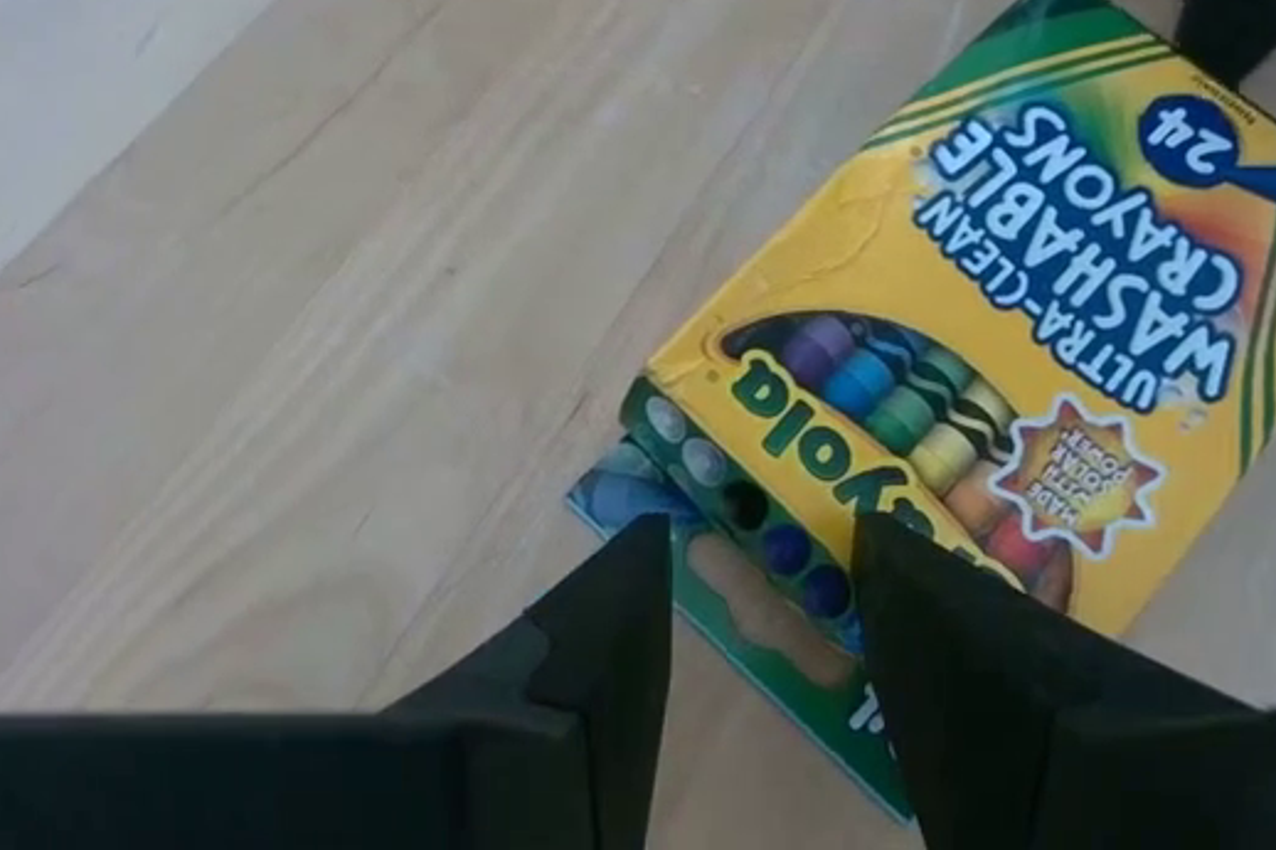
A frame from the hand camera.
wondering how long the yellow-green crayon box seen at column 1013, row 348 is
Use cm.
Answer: It comes to about 10.8 centimetres.
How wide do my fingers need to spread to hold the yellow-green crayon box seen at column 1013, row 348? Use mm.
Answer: It measures about 75 millimetres.
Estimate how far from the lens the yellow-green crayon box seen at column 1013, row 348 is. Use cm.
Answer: 11.8 centimetres, roughly.
